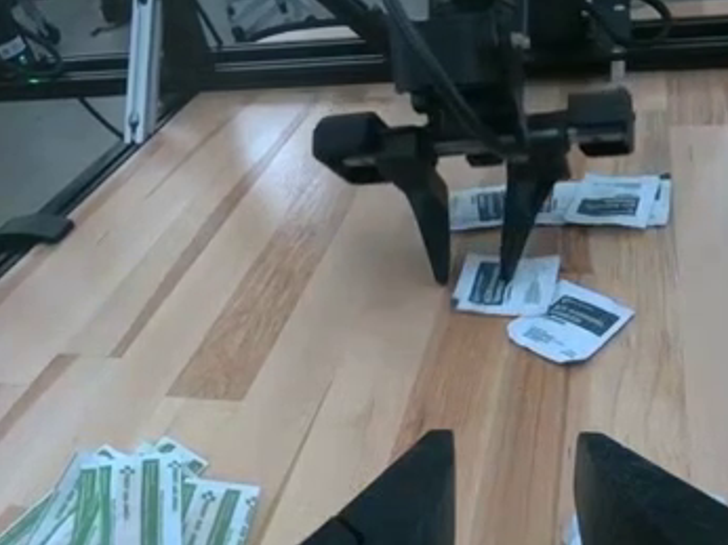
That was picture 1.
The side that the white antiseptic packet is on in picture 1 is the right.
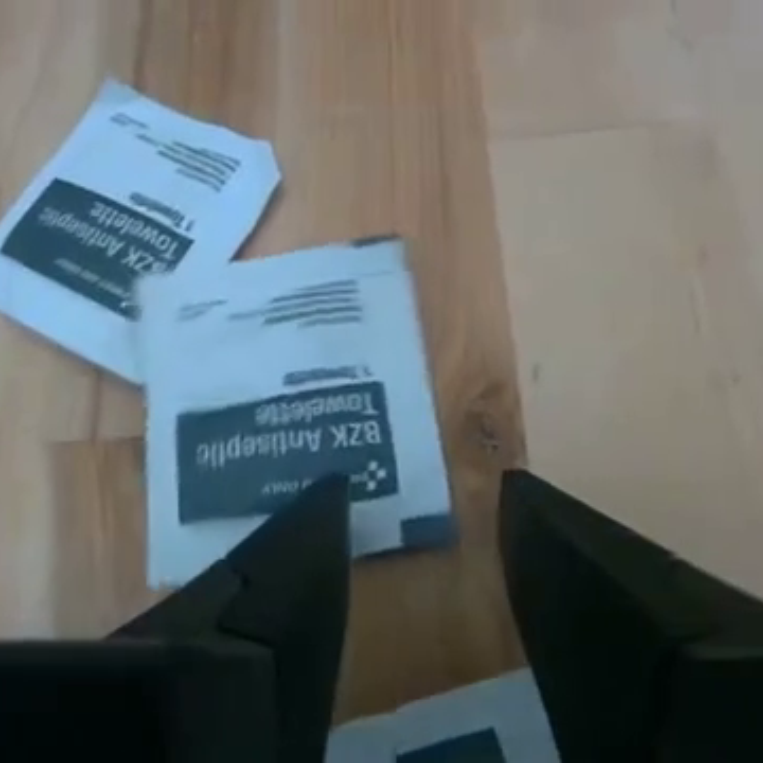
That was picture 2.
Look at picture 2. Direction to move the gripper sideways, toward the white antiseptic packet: left.
